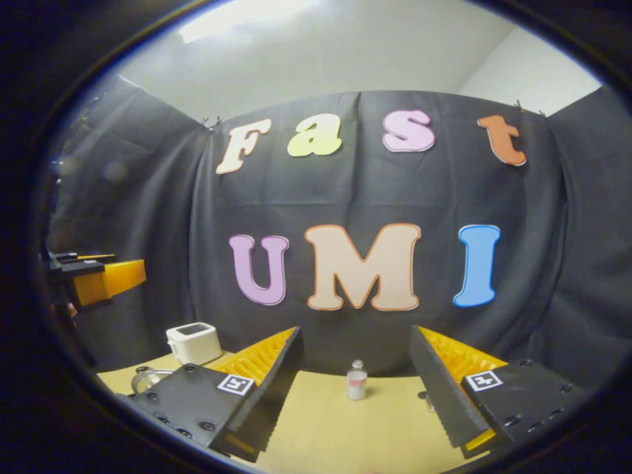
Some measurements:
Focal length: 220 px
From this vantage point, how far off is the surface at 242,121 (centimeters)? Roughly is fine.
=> It's roughly 91 cm from the lens.
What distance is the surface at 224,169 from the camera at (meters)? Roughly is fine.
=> 0.89 m, roughly.
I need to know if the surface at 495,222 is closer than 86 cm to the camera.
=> Yes
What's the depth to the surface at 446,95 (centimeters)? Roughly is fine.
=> Its depth is about 60 cm.
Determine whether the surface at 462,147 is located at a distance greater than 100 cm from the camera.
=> No
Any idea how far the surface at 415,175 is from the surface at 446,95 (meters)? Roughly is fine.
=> Approximately 0.53 m.
